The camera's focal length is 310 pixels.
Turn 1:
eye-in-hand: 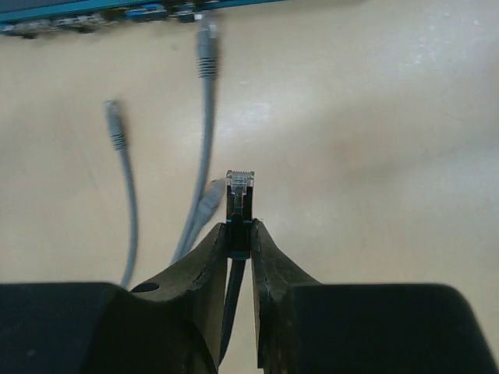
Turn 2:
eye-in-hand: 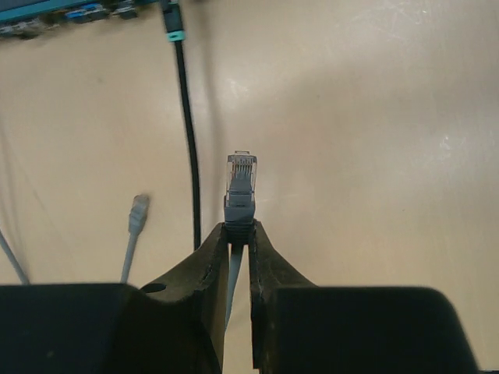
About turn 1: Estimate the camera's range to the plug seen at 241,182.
Estimated at 13.9 cm.
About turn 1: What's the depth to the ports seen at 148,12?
Maybe 21.0 cm.
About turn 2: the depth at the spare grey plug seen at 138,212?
Around 29.2 cm.
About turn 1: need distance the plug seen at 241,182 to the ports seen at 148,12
That's roughly 15.3 cm.
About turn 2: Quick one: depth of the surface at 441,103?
About 20.6 cm from the camera.
